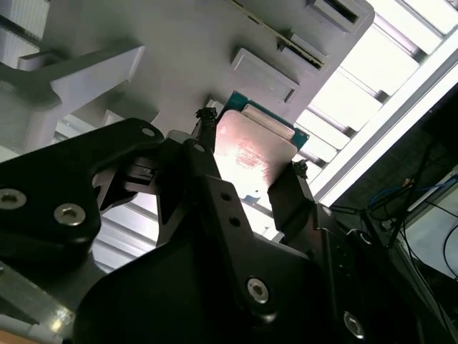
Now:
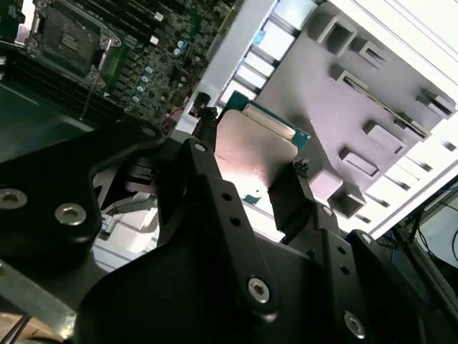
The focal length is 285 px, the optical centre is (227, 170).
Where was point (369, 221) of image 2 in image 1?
hidden
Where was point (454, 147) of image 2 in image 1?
[387, 96]
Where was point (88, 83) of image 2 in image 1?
out of view
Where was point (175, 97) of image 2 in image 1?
out of view
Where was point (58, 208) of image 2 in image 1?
on the gripper
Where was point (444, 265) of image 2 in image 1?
[434, 273]
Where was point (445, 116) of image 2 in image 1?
[350, 24]
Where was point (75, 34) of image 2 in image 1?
out of view
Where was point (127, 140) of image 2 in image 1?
on the gripper
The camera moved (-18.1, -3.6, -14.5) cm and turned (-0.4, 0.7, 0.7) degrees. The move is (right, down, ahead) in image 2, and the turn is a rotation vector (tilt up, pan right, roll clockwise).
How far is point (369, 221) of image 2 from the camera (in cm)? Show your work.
In image 1: hidden, so can't triangulate
Depth by eye ≈ 46.8 cm
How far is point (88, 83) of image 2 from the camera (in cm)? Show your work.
In image 1: out of view, so can't triangulate
Depth by eye ≈ 34.5 cm
